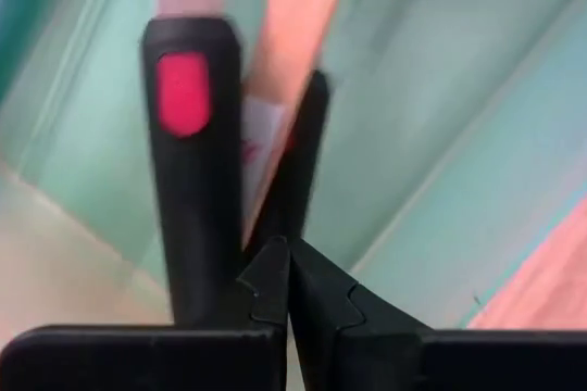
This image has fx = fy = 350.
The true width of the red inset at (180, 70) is 1.2 centimetres.
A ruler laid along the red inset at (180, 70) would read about 1.9 centimetres.
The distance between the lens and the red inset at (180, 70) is 8.1 centimetres.
